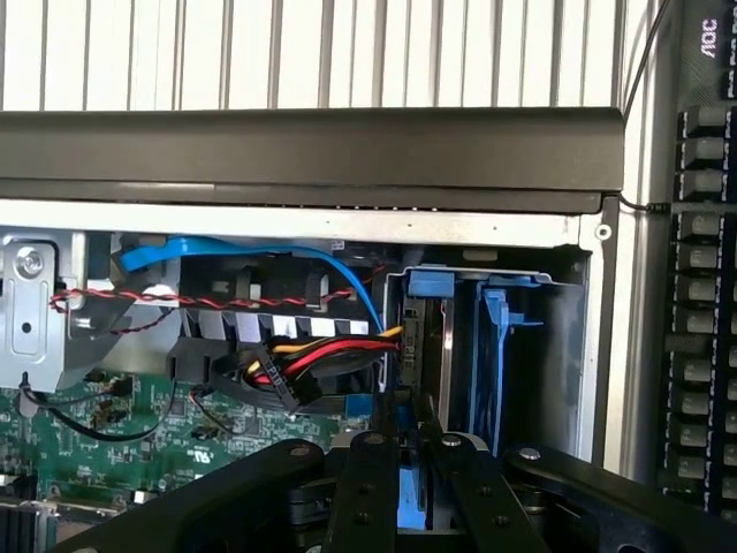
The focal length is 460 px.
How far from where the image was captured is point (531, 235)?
147 millimetres

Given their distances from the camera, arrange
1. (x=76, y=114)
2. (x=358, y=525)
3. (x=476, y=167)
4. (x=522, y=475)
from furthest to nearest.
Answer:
(x=76, y=114) → (x=476, y=167) → (x=522, y=475) → (x=358, y=525)

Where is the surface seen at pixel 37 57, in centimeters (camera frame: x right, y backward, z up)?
(-27.4, -37.2, 18.6)

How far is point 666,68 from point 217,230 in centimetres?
30.3

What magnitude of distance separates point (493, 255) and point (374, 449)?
0.268 feet

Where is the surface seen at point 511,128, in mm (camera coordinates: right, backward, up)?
(47, -148, 50)

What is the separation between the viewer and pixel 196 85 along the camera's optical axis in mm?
354

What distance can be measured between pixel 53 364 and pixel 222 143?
0.186 meters

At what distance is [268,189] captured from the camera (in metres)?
0.161

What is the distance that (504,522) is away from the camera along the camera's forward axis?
76 millimetres

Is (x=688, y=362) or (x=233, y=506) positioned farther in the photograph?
(x=688, y=362)

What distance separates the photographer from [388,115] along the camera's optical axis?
6.15 inches

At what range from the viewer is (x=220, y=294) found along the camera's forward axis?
0.239 metres

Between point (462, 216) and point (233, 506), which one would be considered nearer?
point (233, 506)

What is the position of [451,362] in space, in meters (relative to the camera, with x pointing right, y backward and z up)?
(0.033, -0.178, -0.032)

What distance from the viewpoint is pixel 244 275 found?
0.227 metres

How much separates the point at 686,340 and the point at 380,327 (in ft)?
0.643

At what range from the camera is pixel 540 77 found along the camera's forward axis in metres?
0.314

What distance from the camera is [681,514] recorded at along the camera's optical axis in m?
0.080

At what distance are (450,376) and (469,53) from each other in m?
0.249

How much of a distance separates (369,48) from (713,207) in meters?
0.251

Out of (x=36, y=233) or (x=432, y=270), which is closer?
(x=432, y=270)

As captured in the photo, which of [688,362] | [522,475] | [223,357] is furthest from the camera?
[688,362]
